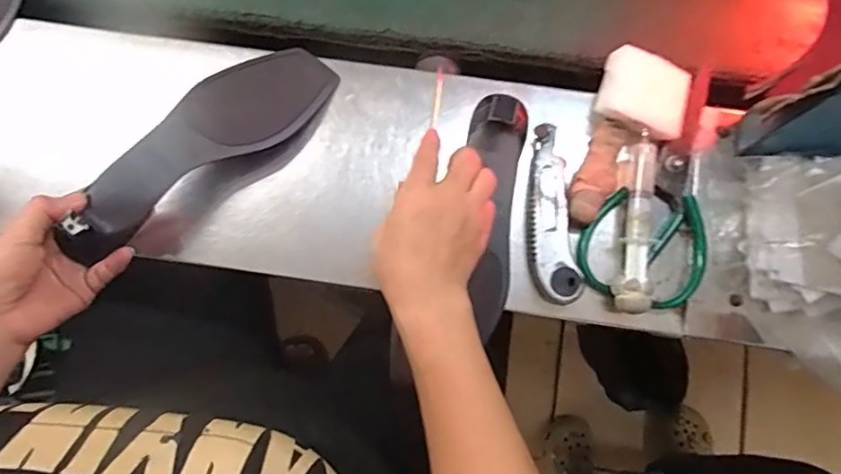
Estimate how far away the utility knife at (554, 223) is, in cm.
45.8
